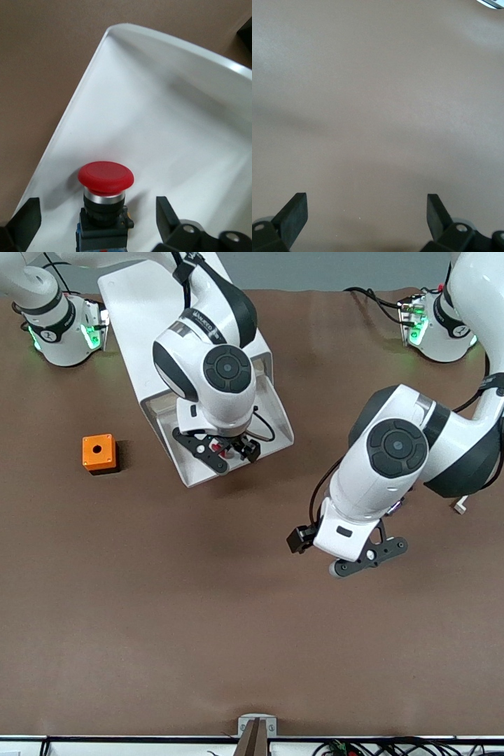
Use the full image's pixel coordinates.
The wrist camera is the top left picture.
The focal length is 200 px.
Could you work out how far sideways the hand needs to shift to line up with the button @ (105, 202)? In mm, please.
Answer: right: 7 mm
